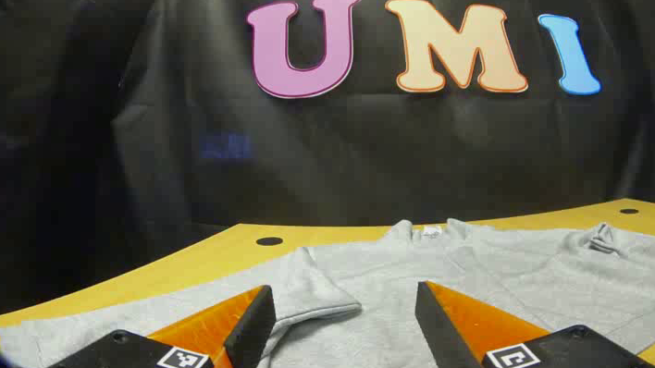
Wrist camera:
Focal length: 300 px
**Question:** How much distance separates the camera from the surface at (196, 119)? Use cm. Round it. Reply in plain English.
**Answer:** The depth is 72 centimeters.

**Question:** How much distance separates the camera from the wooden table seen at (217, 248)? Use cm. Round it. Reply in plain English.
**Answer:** The depth is 53 centimeters.

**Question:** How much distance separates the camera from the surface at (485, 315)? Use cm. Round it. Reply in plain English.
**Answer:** The depth is 10 centimeters.

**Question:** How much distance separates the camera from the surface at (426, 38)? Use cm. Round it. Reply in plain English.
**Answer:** The depth is 57 centimeters.

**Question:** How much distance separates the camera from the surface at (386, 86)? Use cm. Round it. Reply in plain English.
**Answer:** The depth is 60 centimeters.

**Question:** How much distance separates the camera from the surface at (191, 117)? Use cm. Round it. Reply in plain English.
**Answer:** The depth is 72 centimeters.

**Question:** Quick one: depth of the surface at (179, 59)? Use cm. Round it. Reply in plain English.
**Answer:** Around 71 centimeters.

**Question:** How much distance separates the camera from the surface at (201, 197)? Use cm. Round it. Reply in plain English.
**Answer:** I'd say 74 centimeters.

